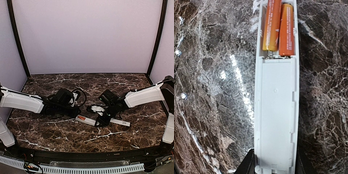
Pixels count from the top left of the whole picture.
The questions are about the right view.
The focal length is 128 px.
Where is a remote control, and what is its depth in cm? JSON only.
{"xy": [276, 112], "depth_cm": 7.9}
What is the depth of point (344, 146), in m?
0.088
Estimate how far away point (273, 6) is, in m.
0.081
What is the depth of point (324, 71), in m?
0.096
